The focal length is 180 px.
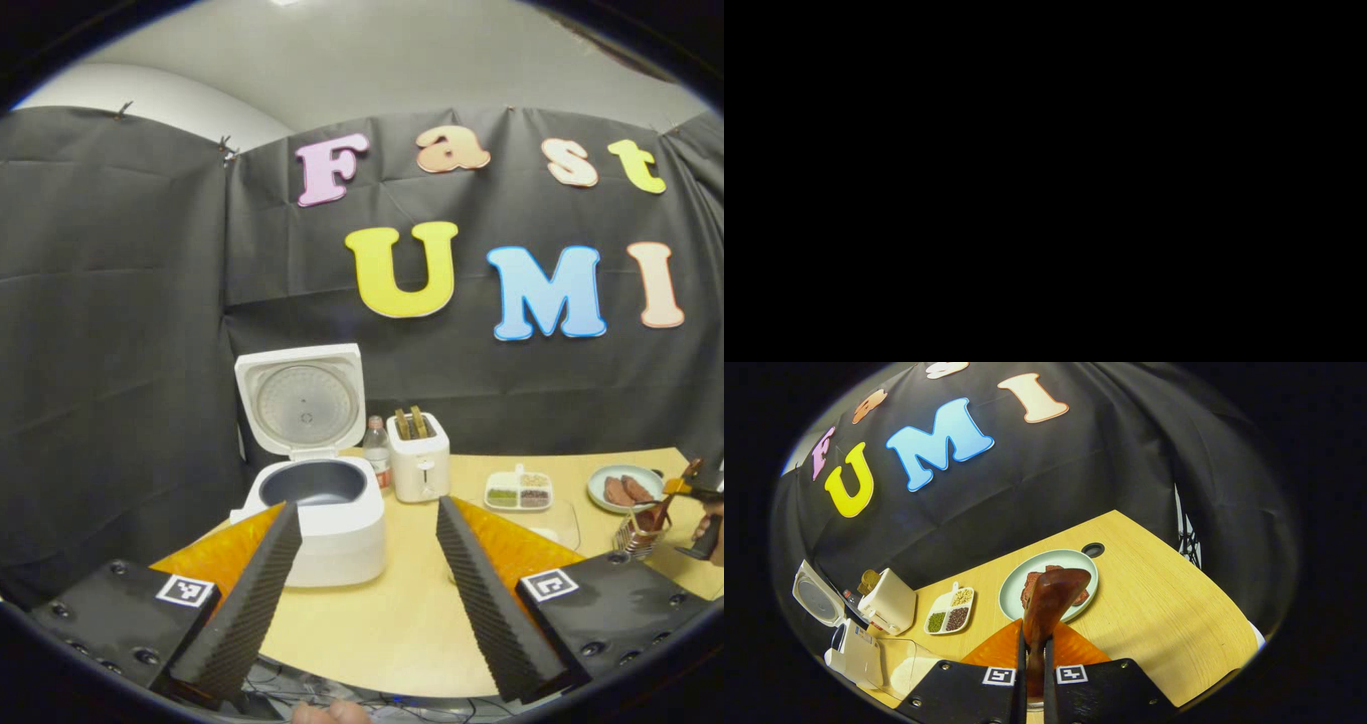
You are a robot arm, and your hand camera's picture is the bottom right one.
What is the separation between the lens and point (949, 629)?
0.302 metres

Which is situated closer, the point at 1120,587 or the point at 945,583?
the point at 1120,587

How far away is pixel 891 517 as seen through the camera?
465 millimetres

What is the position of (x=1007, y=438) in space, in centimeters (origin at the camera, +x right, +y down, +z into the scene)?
(-11.0, -37.3, 46.3)

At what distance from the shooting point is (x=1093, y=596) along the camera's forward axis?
26.6cm

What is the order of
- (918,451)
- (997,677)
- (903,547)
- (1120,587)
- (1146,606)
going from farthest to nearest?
(903,547)
(918,451)
(1120,587)
(1146,606)
(997,677)

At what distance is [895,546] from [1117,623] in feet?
2.453

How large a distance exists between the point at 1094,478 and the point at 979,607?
535 mm

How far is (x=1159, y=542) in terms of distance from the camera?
0.323 m

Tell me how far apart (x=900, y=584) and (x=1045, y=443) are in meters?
0.700

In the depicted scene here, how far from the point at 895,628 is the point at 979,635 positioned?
297 mm

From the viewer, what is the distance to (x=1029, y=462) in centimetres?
50.4

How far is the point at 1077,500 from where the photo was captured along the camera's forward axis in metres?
0.567

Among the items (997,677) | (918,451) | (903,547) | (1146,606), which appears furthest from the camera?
(903,547)

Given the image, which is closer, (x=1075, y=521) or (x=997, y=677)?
(x=997, y=677)

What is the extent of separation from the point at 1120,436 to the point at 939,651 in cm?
83.3

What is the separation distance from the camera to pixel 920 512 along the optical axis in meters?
0.496

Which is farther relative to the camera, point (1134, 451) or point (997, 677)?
point (1134, 451)

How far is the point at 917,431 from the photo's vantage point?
37.0 centimetres

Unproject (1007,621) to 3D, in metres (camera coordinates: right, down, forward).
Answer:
(-0.070, 0.166, 0.296)

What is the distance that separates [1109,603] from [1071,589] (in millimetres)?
221

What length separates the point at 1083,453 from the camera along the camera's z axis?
494mm

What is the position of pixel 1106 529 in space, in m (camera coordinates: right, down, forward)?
(0.156, -0.040, 0.435)
